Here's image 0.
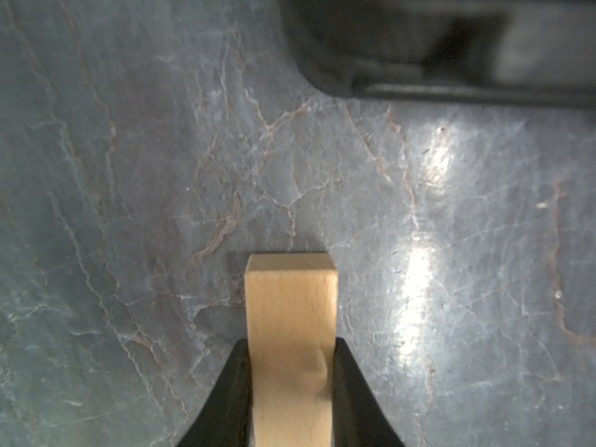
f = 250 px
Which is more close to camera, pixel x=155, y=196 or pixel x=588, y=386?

pixel x=155, y=196

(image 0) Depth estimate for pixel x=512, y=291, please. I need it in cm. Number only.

10.1

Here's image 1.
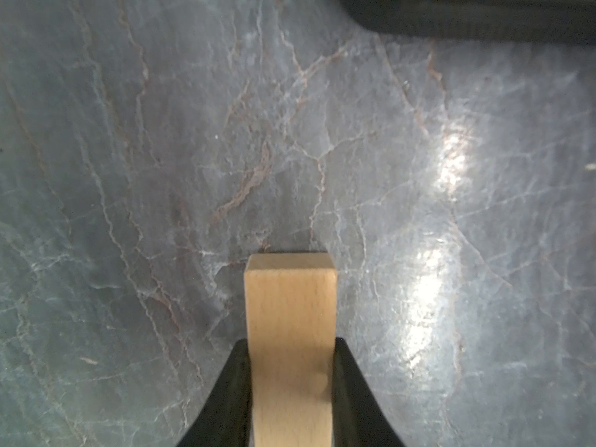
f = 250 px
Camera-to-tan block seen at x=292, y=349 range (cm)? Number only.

8.2

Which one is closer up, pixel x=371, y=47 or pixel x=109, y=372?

pixel x=371, y=47

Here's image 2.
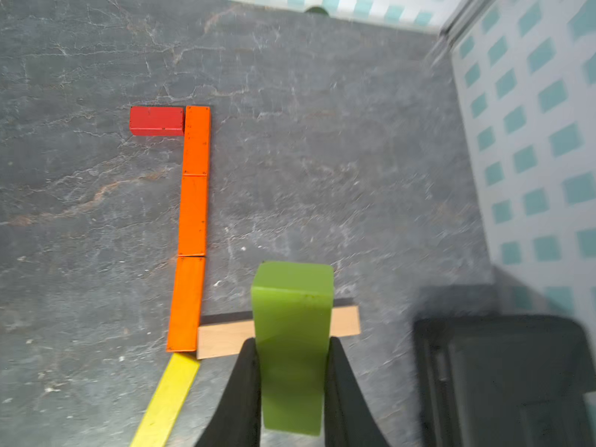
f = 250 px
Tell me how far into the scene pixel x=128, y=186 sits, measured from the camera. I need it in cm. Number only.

29.8

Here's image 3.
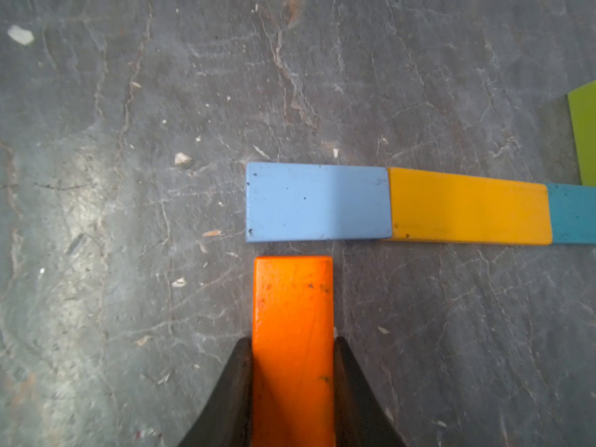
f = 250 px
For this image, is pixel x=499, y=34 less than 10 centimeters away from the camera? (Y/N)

N.

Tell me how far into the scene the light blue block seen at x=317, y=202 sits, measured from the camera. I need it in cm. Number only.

9.9

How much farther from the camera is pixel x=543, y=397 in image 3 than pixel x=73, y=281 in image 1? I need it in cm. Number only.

3.2

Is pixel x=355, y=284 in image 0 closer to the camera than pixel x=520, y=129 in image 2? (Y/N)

Y.

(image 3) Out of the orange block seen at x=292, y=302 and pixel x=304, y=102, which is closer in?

orange block seen at x=292, y=302

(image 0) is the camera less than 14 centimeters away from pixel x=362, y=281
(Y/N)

Y.

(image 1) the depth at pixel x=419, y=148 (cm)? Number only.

8.3

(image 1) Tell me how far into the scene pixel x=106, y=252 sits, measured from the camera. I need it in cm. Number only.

9.8

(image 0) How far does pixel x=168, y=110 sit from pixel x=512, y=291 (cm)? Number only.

14.2

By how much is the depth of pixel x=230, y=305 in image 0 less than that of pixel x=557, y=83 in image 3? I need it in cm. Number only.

6.3

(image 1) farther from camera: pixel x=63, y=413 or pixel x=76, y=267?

pixel x=63, y=413

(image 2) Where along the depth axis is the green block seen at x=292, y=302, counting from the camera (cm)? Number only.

7.7

